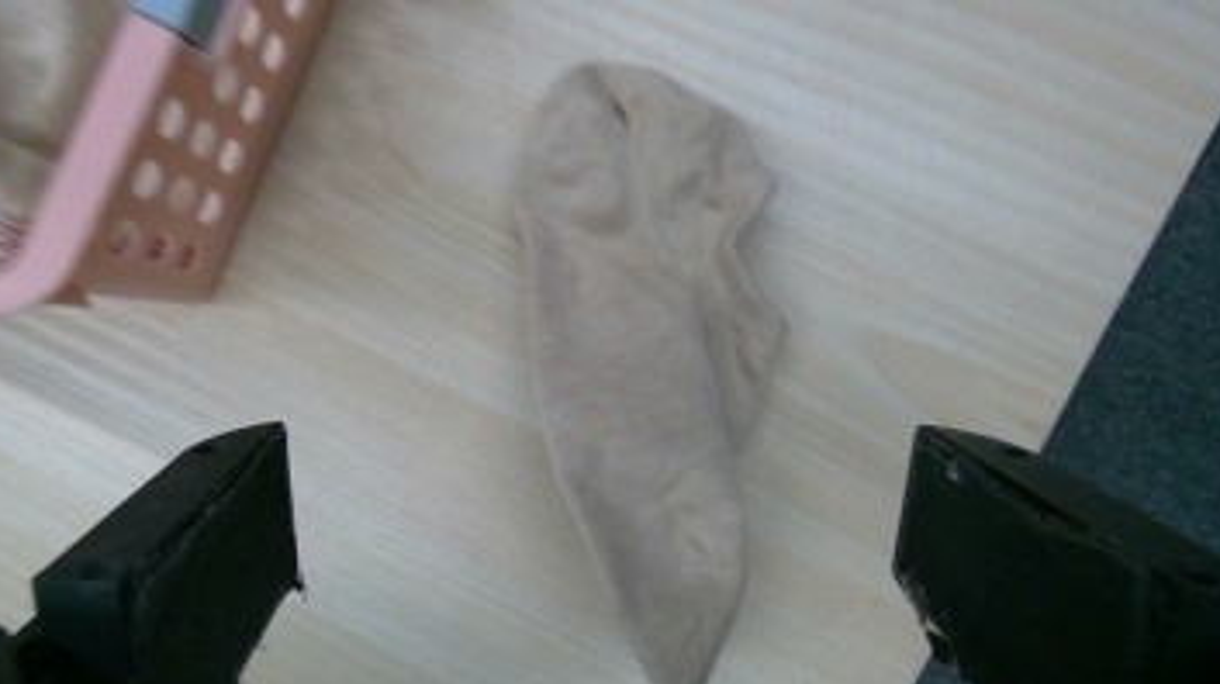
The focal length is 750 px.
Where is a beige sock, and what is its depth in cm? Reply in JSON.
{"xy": [651, 367], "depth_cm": 21.4}
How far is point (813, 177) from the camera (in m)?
0.210
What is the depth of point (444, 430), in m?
0.223
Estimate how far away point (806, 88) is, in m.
0.210
